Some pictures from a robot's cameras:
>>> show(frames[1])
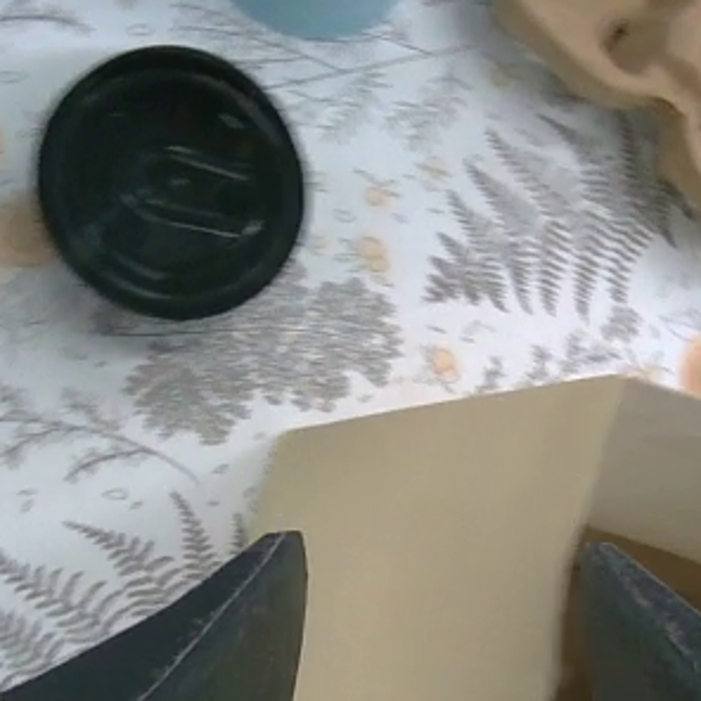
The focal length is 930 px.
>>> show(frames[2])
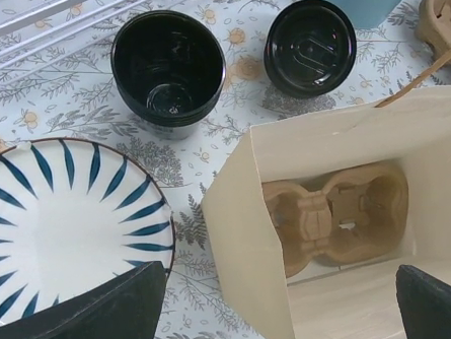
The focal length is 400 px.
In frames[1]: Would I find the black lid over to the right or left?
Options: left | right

left

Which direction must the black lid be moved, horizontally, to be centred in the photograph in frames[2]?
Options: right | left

left

